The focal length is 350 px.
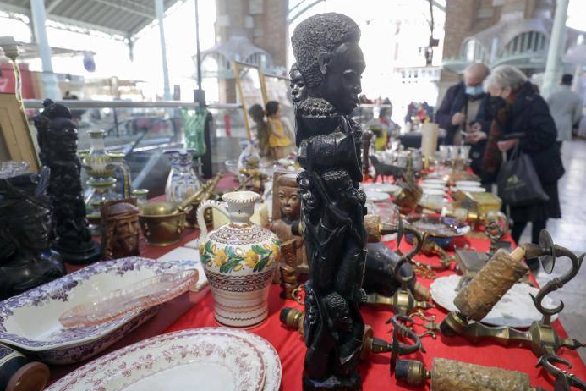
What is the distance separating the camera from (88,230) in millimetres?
1309

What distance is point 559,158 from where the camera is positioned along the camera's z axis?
2.52 metres

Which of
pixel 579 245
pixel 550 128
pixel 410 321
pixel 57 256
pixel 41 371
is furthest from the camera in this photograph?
pixel 579 245

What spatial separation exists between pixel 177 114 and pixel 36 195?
96.0 inches

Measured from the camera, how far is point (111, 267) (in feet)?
3.48

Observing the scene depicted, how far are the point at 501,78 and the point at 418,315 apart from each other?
2.29 meters

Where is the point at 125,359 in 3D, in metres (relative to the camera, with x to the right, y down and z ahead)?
(-0.35, 0.35, 0.74)

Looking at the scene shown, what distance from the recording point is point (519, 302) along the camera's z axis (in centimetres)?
103

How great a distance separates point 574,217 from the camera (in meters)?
4.13

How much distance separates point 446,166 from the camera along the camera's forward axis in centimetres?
314

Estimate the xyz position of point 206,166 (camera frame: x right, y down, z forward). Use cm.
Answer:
(-61, -21, 252)

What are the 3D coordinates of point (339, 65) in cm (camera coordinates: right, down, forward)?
(8, -23, 64)

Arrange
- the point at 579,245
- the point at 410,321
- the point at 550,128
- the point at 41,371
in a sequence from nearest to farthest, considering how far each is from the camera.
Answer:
the point at 41,371 → the point at 410,321 → the point at 550,128 → the point at 579,245

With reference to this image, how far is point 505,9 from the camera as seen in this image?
938 cm

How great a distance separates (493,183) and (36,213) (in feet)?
10.8

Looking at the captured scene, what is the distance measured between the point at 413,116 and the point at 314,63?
21.3 ft

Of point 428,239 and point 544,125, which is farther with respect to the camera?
point 544,125

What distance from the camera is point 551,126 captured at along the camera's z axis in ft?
7.93

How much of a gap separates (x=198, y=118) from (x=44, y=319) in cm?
174

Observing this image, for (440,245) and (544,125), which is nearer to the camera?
(440,245)

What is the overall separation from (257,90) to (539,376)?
2.55 meters

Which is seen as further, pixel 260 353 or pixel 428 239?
pixel 428 239

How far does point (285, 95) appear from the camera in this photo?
3.22 m
